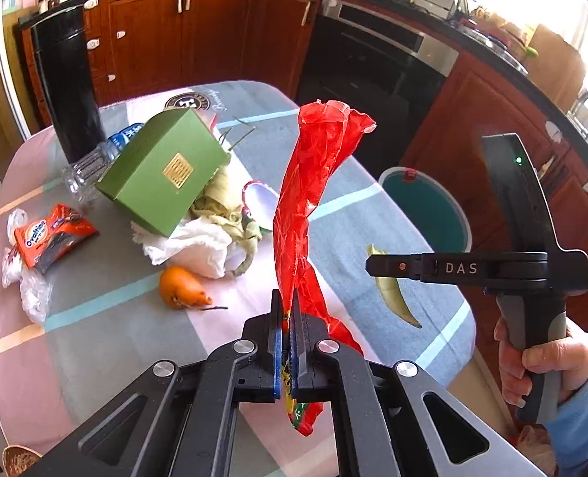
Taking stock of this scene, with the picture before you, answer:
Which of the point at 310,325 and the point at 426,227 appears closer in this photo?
the point at 310,325

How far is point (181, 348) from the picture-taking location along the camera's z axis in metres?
0.19

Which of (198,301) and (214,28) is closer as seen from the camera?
(198,301)

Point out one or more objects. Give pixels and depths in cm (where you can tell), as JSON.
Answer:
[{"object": "green box", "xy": [162, 176], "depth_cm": 17.5}, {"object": "orange fruit", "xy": [180, 288], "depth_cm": 19.7}, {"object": "red plastic bag", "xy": [310, 197], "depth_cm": 10.2}, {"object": "Ovaltine packet", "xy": [50, 238]}, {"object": "plastic bottle", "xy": [95, 164], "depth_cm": 19.9}, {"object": "black flask", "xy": [66, 85]}]

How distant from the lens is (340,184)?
338 millimetres

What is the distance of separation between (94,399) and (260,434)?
14.8 cm

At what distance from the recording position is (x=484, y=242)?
0.59 metres

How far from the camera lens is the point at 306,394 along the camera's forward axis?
67 millimetres

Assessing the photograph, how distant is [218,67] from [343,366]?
157.4cm

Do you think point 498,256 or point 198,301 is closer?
point 498,256

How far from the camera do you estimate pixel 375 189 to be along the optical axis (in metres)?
0.35

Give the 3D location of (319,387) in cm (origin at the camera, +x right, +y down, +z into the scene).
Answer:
(0.8, 4.4, 6.6)

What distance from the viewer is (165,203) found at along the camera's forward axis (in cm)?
18.3

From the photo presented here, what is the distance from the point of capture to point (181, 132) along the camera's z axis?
17.8 cm

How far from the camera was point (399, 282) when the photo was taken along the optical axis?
270mm

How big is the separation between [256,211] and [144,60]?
1273 mm

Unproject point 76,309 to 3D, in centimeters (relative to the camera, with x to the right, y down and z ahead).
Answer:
(-20.9, 7.1, 17.2)

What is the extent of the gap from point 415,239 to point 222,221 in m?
0.25
